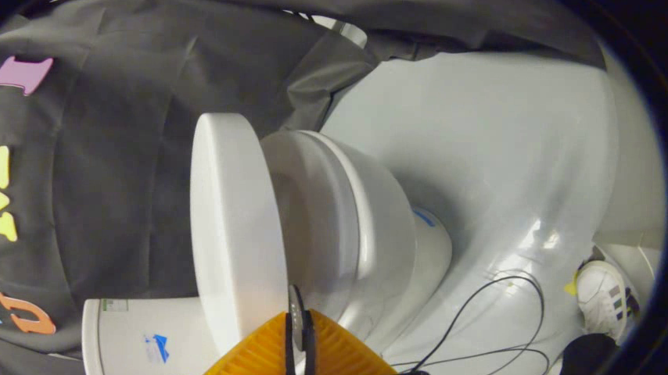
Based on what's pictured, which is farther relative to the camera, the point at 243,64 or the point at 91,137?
the point at 243,64

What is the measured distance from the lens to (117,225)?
0.66 metres

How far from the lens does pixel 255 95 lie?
86.3 cm

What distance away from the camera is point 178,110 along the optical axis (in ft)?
2.37

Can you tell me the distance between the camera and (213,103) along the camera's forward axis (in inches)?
31.09

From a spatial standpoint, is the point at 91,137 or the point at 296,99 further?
the point at 296,99

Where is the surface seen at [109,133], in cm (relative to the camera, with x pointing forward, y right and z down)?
(57.0, -73.1, -24.2)

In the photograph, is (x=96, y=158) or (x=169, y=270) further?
(x=169, y=270)

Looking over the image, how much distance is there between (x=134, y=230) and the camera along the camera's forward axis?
2.326ft

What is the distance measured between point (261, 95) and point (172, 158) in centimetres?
42.8

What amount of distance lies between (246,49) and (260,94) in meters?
0.22

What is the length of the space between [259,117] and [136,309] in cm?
84.9

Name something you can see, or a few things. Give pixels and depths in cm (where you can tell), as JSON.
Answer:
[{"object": "seat", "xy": [321, 219]}, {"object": "pale glossy floor", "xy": [493, 164]}, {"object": "white sneaker", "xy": [601, 298]}, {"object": "tank", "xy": [140, 351], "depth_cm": 26.6}, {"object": "white bowl", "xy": [391, 242]}, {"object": "toilet lid", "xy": [234, 227]}]

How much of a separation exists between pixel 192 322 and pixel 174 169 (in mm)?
627

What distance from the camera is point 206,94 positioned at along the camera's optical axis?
0.76 metres

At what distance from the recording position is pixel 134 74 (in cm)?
55.6

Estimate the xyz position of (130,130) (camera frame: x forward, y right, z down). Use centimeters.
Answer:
(62.5, -67.0, -25.1)

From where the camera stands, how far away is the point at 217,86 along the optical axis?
76.6cm
